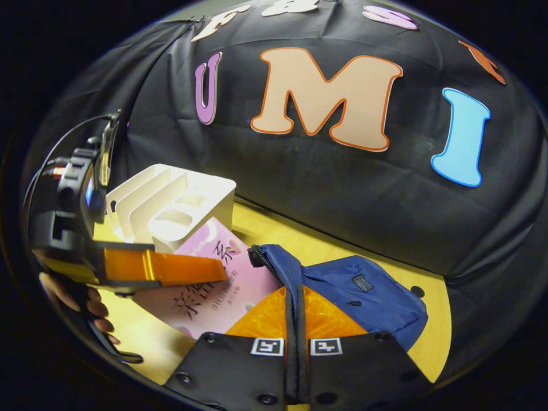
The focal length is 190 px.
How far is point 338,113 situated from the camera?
1.169 ft

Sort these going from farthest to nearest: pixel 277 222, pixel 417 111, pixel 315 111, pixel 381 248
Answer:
pixel 277 222, pixel 381 248, pixel 315 111, pixel 417 111

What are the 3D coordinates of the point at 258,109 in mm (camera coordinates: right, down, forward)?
(-53, -306, 450)

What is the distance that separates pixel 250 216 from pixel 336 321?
55.0 centimetres

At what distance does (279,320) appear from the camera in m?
0.089

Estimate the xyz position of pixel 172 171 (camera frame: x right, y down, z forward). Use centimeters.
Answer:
(-33.6, -12.5, 52.3)

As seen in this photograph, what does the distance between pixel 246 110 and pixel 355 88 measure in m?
0.309

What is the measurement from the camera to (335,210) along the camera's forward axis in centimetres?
49.6

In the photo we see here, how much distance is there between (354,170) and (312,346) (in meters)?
0.434

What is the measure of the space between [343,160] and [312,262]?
1.019 ft

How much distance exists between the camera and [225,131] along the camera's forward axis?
536 mm

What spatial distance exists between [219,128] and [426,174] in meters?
0.619

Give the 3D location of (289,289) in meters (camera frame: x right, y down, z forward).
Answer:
(0.010, 0.074, 0.128)

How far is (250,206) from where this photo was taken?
26.46 inches

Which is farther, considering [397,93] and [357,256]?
[357,256]

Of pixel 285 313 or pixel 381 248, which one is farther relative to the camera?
pixel 381 248

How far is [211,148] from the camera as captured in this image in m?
0.595

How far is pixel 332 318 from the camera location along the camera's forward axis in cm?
8.7

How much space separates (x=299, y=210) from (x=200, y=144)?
17.59 inches

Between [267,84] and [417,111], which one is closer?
[417,111]

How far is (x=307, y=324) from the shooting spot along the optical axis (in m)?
0.084

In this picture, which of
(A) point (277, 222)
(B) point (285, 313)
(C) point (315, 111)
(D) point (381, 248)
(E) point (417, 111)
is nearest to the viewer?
(B) point (285, 313)

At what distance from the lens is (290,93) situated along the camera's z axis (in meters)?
0.382
